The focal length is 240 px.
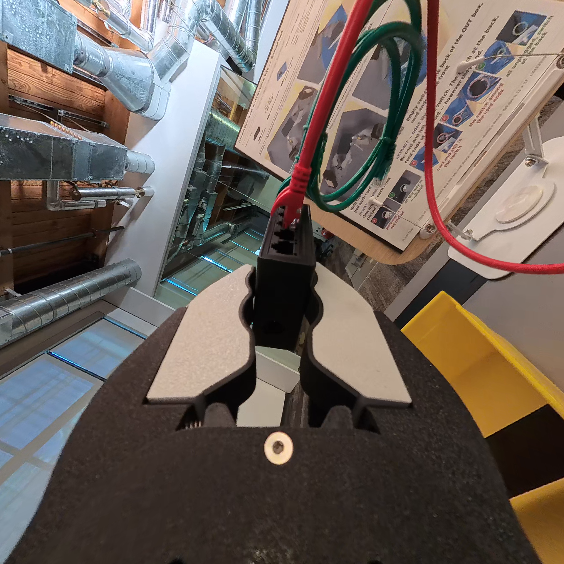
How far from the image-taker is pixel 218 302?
96mm

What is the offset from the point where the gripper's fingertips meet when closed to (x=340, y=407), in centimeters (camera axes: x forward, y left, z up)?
(-8.4, -1.6, -4.0)

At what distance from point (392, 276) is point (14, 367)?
3.72 metres

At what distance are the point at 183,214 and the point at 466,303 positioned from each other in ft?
12.65

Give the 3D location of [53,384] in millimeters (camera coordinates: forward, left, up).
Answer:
(2371, 2294, -1023)

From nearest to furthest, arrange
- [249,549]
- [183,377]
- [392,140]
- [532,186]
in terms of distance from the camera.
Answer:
[249,549] < [183,377] < [392,140] < [532,186]

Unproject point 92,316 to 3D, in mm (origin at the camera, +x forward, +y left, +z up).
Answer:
(3085, 2476, -446)

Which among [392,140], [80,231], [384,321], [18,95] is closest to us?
[384,321]

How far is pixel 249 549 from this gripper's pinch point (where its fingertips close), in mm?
118

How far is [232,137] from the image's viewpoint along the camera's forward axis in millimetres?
4185

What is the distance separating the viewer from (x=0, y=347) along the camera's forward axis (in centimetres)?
227.4

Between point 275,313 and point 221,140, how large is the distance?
4543mm

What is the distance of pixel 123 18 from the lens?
168.4 cm

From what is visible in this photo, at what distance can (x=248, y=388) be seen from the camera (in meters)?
0.07

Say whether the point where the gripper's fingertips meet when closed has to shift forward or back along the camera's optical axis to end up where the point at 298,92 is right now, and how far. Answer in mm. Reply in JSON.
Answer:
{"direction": "forward", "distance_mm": 254}

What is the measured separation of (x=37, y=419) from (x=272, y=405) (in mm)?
2373

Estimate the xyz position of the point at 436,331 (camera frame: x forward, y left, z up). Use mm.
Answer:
(311, -203, -65)

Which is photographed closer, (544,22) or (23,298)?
(544,22)

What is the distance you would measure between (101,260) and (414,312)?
398.9cm

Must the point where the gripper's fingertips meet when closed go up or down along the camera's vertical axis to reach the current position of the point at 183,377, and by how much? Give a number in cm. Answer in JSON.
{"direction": "down", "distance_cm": 3.6}

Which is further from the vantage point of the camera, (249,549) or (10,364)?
(10,364)

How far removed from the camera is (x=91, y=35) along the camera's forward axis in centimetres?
212.1

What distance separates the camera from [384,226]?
356mm

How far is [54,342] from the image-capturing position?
2602mm

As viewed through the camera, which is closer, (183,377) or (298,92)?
(183,377)

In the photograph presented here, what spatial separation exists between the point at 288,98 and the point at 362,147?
17.1 cm

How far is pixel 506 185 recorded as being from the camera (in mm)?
424
